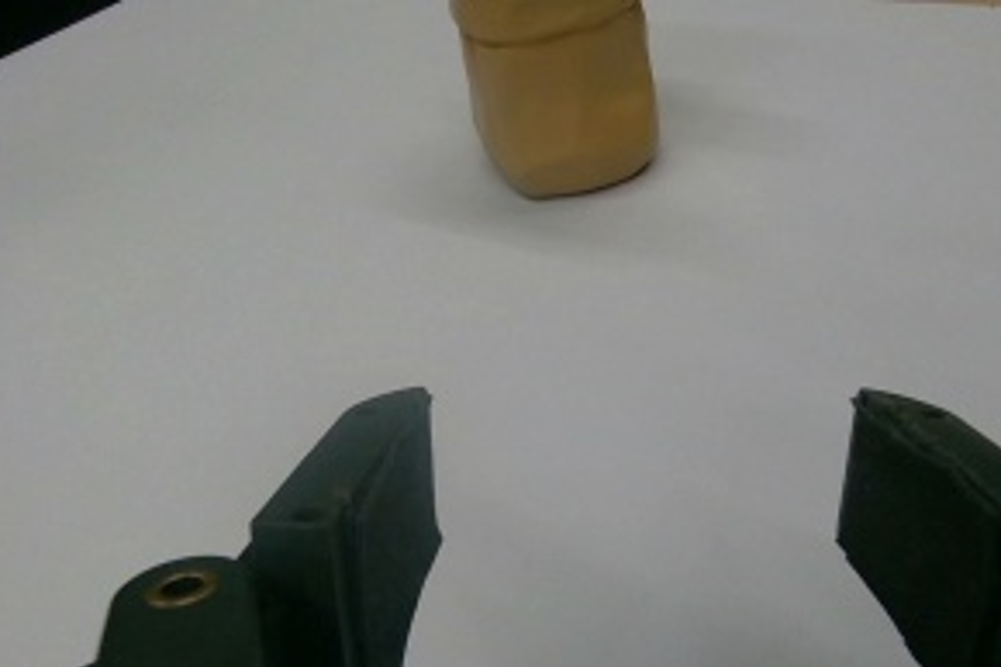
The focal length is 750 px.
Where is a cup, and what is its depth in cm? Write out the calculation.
Pixel: (557, 95)
Edges: (472, 103), (650, 81)
Size in pixels = √((650 - 472)² + (103 - 81)²) = 179 px
True size ≈ 6.6 cm
Distance = focal length × true size / size in pixels = 750 × 6.6 / 179 = 27.7 cm
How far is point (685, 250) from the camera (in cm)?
25.8
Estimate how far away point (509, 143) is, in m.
0.278
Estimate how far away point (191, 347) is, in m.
0.261
